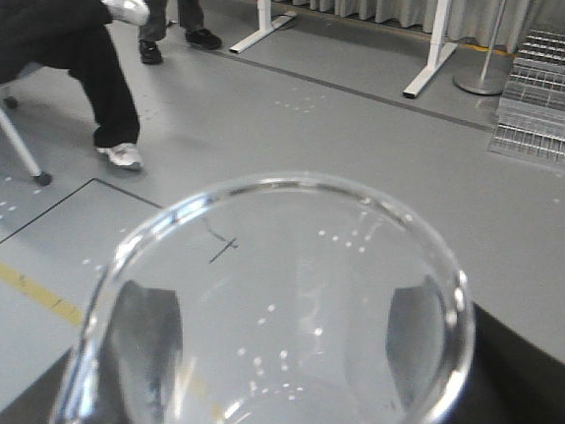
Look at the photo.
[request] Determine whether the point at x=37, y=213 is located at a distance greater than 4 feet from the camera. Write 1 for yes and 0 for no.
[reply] 1
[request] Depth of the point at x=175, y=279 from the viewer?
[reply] 0.4 feet
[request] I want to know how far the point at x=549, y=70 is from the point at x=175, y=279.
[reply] 7.7 feet
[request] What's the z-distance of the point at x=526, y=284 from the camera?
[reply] 4.8 feet
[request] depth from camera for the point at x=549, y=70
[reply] 6.8 feet
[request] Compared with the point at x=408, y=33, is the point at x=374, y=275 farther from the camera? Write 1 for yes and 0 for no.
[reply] 0
